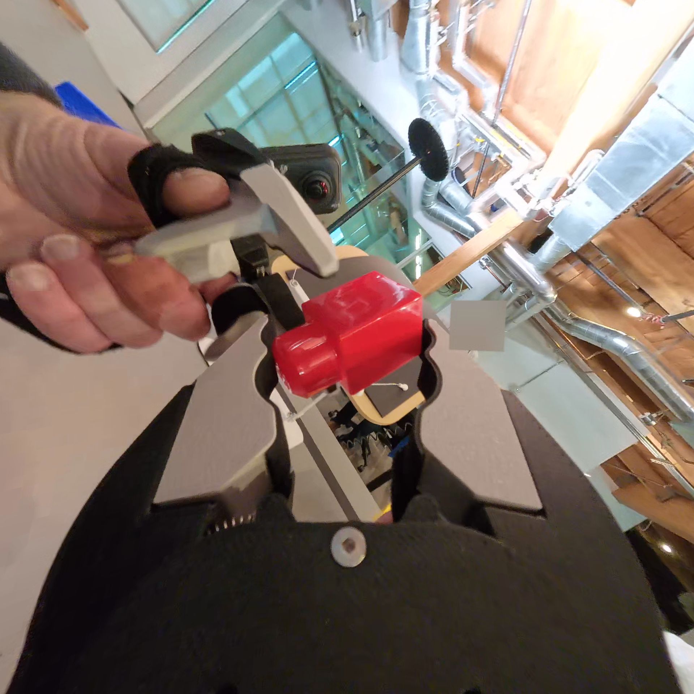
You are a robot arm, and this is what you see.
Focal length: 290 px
What depth would a depth sensor at the camera report for the surface at [297, 77], in metres?
Answer: 4.69
What's the camera's distance to the surface at [148, 270], in metres?
Answer: 0.13
Need depth of the surface at [556, 503] from the camera. Give it in metres.
Answer: 0.06
Does the camera see the surface at [115, 8] at a greater distance than the surface at [396, 392]?
Answer: Yes
What is the distance between the camera and the surface at [616, 420], in metres?
Answer: 4.01
Compute the depth of the surface at [214, 116] in camera coordinates. Give it in metres.
Answer: 4.51
Calculate the distance from the surface at [616, 420] to the surface at [556, 503]. Give it in metres.
Answer: 5.49
